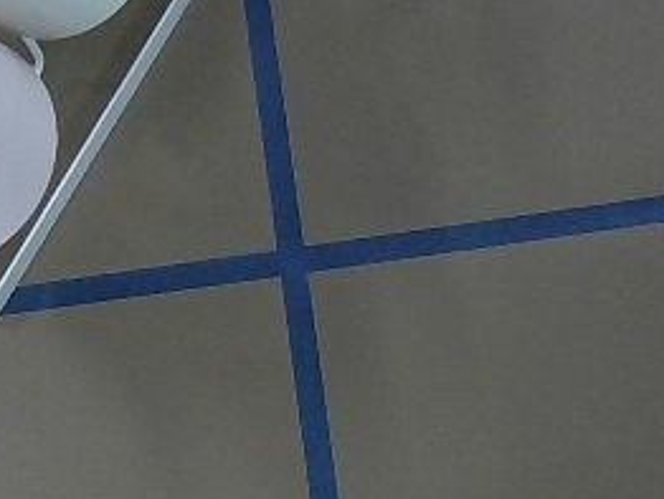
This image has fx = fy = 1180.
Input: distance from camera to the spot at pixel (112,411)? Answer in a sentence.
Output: Seen from the camera, the spot at pixel (112,411) lies at a depth of 42 centimetres.
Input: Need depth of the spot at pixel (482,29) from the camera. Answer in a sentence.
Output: Looking through the camera, the spot at pixel (482,29) is about 44 centimetres away.
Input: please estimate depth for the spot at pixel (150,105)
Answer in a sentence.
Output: Looking through the camera, the spot at pixel (150,105) is about 44 centimetres away.
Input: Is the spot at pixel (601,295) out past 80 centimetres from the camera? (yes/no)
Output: no
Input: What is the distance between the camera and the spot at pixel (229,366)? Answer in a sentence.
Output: The spot at pixel (229,366) sits 42 centimetres from the camera.
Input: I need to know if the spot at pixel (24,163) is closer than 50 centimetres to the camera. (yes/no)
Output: yes
